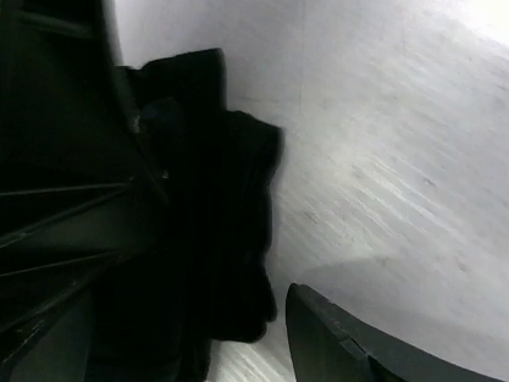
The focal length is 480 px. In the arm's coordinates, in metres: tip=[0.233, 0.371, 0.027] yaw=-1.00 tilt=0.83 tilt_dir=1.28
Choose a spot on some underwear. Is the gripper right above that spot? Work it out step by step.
Underwear: pixel (223, 215)
Spot straight below the gripper: (200, 275)
Gap right in the picture ~ 0.007 m
Gap up in the picture ~ 0.020 m
Picture right, in the arm's axes = (cos(yaw), sin(yaw)) = (cos(-1.00), sin(-1.00)) = (0.540, -0.841)
Picture up, in the arm's axes = (-sin(yaw), cos(yaw)) = (0.841, 0.540)
Move = gap right * picture right + gap up * picture up = 0.007 * (0.540, -0.841) + 0.020 * (0.841, 0.540) = (0.021, 0.005) m
New position = tip + move = (0.233, 0.371) + (0.021, 0.005) = (0.254, 0.376) m
Length of the move = sqrt(0.021**2 + 0.005**2) = 0.022 m
Lined up (within 0.02 m)? 0.022 >= 0.02, so no
